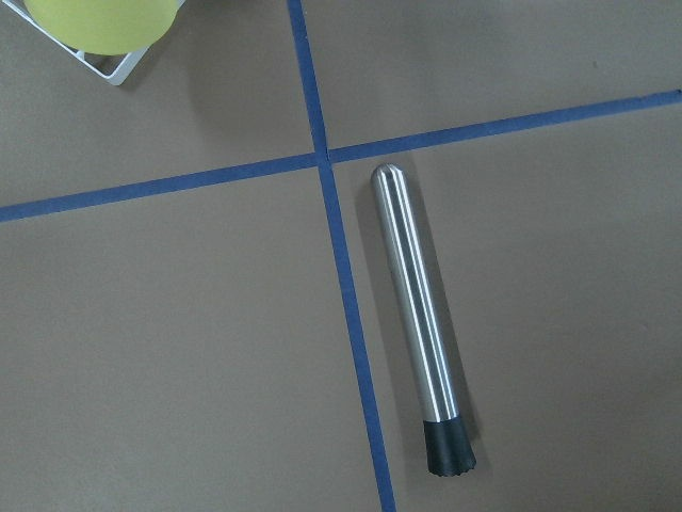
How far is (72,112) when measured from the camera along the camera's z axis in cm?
33.5

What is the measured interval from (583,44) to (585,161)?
85 mm

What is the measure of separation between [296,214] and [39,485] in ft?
0.827

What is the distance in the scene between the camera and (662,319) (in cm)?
35.7

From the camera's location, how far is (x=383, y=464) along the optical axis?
0.345 metres

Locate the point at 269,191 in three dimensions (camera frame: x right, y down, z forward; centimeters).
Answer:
(-5.0, -4.7, 34.2)

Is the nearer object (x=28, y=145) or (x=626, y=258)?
(x=28, y=145)

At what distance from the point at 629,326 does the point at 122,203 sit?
36.7 centimetres

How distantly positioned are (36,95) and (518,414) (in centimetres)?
39.8

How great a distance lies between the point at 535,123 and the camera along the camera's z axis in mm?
353

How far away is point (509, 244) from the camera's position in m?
0.352

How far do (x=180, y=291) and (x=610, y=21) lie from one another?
361 millimetres

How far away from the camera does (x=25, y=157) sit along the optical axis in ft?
1.093

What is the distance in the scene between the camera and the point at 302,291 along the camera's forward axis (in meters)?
0.343

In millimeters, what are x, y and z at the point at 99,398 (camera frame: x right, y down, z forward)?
(-164, 94, 335)

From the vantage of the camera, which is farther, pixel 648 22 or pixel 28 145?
pixel 648 22

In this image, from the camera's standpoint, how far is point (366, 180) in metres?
0.346

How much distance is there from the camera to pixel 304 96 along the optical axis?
1.129ft

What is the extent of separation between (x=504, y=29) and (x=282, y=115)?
170 millimetres

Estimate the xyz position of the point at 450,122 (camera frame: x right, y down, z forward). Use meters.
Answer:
(0.077, -0.096, 0.350)
